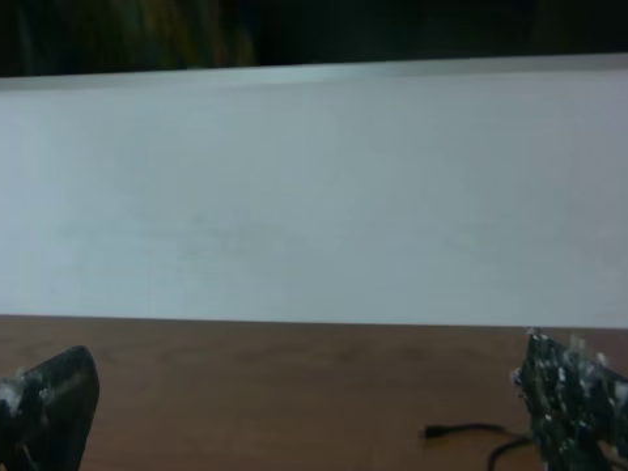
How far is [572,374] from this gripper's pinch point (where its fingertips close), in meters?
0.054

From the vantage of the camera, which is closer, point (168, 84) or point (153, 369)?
point (153, 369)

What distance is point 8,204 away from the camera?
0.634 m

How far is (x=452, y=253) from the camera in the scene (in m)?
0.619

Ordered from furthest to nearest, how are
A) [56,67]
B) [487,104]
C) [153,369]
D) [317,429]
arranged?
[56,67]
[487,104]
[153,369]
[317,429]

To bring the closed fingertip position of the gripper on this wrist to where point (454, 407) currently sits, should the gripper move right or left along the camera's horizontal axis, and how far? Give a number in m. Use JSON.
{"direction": "right", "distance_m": 0.154}

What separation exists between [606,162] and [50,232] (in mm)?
810

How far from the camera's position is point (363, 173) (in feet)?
1.960

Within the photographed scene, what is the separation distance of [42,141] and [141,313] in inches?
11.68

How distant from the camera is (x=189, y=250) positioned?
0.636 meters

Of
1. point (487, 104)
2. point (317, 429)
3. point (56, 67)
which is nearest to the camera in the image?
point (317, 429)

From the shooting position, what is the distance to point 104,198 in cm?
62.2

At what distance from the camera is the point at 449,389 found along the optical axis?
0.494 meters

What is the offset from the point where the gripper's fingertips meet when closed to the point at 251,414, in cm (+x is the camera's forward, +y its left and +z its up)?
(35.5, 6.3, -15.6)

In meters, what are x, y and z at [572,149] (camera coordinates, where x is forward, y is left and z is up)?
(0.577, -0.346, 0.115)

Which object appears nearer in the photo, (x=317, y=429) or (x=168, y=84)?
(x=317, y=429)

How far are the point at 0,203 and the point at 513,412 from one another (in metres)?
0.756

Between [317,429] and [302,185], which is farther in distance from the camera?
[302,185]

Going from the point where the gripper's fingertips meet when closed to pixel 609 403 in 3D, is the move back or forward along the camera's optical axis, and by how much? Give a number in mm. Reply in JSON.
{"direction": "back", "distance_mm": 25}

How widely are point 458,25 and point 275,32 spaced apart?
249 millimetres

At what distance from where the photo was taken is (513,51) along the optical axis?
1.897 ft

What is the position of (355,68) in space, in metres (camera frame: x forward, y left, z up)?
(0.575, -0.056, 0.226)

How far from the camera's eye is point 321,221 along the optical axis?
24.26 inches

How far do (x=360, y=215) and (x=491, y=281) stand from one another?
215mm

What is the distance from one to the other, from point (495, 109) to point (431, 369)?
1.146 feet

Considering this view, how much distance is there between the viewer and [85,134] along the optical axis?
1.966 feet

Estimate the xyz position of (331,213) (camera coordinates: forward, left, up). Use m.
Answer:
(0.613, -0.025, 0.031)
